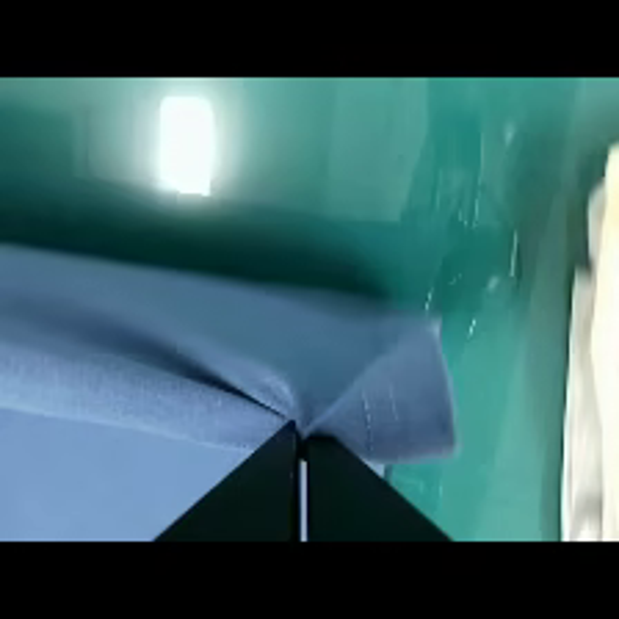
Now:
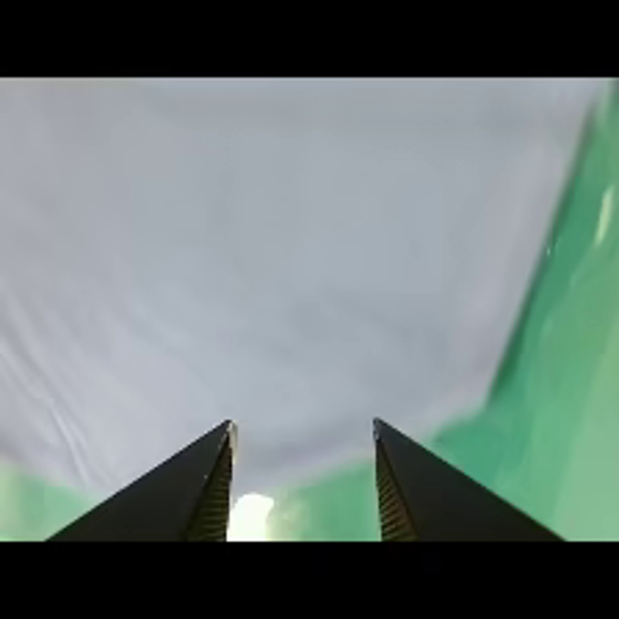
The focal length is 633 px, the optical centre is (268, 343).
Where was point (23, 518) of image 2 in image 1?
out of view
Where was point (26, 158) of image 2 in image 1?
out of view
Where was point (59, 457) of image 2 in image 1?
out of view
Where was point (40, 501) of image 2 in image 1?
out of view
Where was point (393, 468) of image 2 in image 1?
on the gripper
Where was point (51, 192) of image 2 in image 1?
out of view
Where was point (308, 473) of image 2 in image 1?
out of view
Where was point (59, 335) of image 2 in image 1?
out of view
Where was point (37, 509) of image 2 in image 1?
out of view
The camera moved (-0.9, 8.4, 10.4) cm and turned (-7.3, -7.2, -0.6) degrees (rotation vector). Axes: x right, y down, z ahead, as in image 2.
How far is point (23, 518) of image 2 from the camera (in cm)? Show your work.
In image 1: out of view, so can't triangulate
Estimated depth ≈ 44.2 cm
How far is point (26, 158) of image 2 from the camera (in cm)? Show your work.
In image 1: out of view, so can't triangulate
Estimated depth ≈ 32.6 cm
